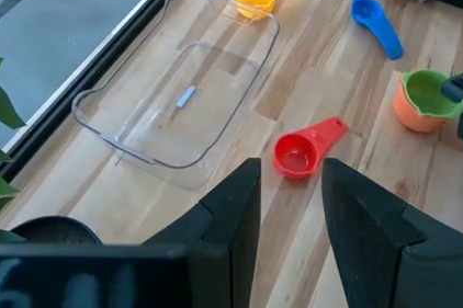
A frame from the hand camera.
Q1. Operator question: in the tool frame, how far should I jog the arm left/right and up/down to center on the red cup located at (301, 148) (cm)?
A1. right 4 cm and down 16 cm

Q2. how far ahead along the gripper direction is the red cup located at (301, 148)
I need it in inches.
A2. 14 in

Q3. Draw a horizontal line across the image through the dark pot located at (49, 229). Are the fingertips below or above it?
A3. above

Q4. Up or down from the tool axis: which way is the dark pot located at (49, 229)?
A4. down

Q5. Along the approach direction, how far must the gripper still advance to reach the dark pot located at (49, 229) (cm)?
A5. 19 cm

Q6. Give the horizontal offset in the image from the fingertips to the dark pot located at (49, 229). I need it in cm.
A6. left 22 cm

